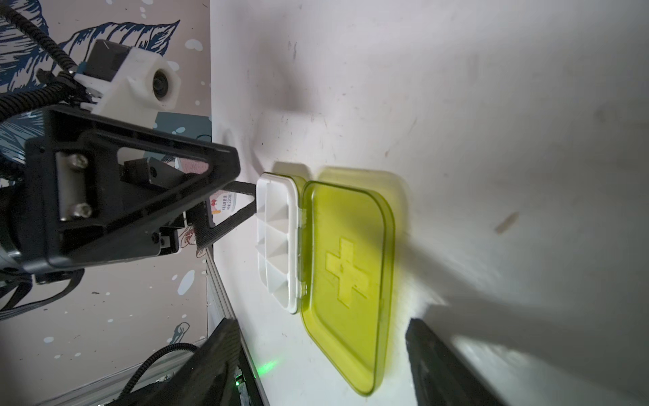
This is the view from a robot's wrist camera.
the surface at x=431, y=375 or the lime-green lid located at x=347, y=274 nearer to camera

Of the surface at x=431, y=375 and the lime-green lid located at x=347, y=274, the lower depth value goes to the surface at x=431, y=375.

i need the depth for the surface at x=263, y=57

The depth at the surface at x=263, y=57 is 20.1 centimeters.

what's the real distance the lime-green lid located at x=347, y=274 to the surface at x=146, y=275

From the lime-green lid located at x=347, y=274 to the surface at x=146, y=275 it is 54.8 centimeters.

